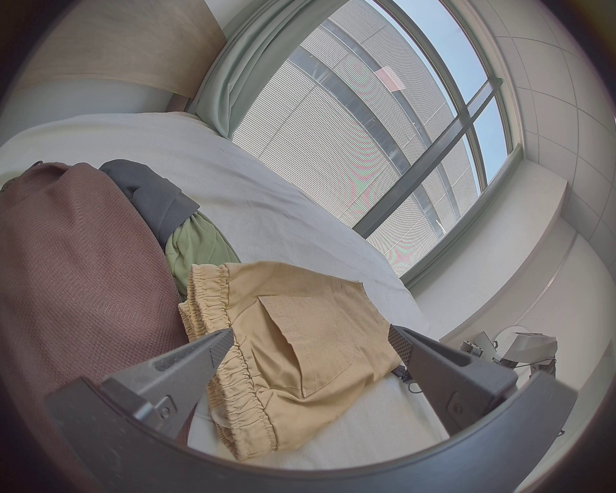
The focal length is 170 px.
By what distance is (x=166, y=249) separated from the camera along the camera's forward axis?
0.461 ft

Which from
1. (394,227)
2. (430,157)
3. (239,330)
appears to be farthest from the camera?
(394,227)

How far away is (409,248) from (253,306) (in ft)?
6.371

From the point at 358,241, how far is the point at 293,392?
1101 millimetres

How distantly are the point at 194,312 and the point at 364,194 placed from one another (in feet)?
4.818

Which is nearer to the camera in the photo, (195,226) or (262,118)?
(195,226)

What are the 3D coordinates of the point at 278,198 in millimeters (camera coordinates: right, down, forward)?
(-109, -181, 597)

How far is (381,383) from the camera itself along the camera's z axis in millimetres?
246

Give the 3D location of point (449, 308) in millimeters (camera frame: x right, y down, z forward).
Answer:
(1553, 671, 1409)

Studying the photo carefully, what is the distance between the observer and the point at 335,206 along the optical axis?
1387 mm

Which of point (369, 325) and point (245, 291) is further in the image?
point (369, 325)

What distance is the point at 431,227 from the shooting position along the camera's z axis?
1.586 m

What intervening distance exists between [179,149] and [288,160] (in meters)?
0.896

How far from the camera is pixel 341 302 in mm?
363

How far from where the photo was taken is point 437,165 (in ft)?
3.916

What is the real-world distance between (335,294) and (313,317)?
14.9cm

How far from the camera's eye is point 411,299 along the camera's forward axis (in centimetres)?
99.1

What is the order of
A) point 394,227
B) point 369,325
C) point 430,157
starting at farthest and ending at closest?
point 394,227
point 430,157
point 369,325

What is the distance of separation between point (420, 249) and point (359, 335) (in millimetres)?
1903

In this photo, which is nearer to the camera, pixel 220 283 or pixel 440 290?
pixel 220 283

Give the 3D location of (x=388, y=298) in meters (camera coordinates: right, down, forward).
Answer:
(0.342, 0.218, 0.653)

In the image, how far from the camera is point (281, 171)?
3.741 ft

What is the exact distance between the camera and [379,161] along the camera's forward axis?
1197 mm
